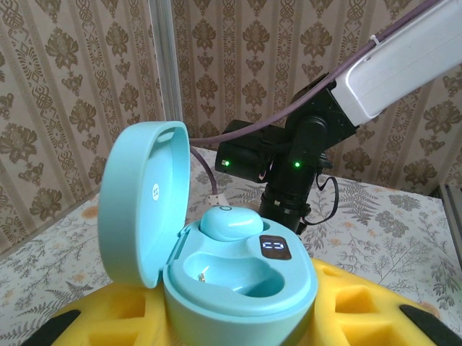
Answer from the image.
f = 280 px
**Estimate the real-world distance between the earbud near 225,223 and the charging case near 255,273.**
Estimated: 1.9 cm.

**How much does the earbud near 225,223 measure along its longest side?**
Looks like 2.0 cm.

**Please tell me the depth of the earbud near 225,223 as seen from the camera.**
I'd say 8.6 cm.

